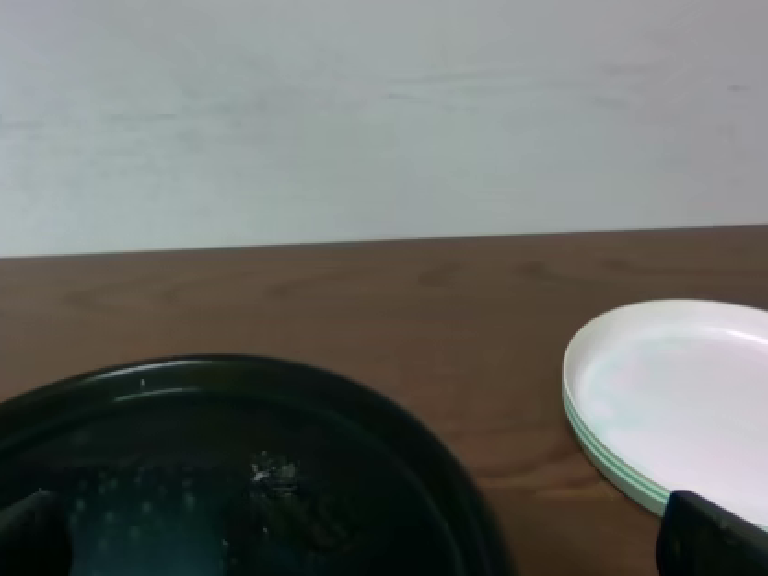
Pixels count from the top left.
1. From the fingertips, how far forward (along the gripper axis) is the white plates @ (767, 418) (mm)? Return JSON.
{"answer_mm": 211}
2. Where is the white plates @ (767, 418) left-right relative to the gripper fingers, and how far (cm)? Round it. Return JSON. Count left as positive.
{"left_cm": -23}
